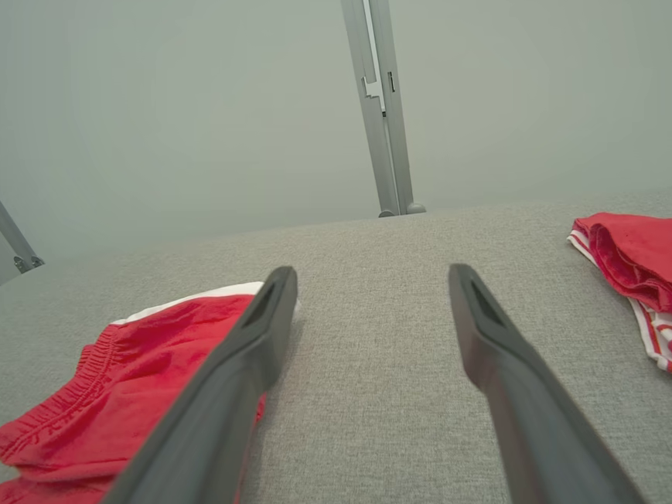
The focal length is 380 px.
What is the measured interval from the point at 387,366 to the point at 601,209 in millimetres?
292

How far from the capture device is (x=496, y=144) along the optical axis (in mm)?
595

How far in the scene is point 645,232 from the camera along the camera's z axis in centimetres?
25.9

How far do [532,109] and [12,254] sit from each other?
1246 millimetres

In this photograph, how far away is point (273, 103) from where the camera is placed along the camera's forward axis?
64.7 centimetres

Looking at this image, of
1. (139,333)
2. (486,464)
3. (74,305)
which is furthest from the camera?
(74,305)

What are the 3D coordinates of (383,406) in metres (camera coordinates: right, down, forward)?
(0.029, 0.094, 0.232)

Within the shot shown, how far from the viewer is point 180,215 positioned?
32.52 inches

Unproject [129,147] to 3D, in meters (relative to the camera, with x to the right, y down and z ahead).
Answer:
(-0.408, -0.208, 0.769)

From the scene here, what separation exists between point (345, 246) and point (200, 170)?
1.516ft

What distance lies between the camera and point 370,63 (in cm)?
58.0

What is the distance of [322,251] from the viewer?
415 mm

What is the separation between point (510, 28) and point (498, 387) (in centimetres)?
59.2

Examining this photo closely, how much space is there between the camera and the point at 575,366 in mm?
223

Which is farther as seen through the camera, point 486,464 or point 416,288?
point 416,288

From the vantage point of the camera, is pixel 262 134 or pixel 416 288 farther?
pixel 262 134

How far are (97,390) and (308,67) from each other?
0.531 metres

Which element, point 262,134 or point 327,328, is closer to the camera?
point 327,328

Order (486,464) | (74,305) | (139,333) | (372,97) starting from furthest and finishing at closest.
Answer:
(372,97) > (74,305) > (139,333) > (486,464)

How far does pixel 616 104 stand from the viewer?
0.518m

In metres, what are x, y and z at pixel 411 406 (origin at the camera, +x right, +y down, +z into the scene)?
(0.045, 0.093, 0.226)

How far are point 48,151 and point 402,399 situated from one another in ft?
3.076

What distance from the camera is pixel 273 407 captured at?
0.823 ft
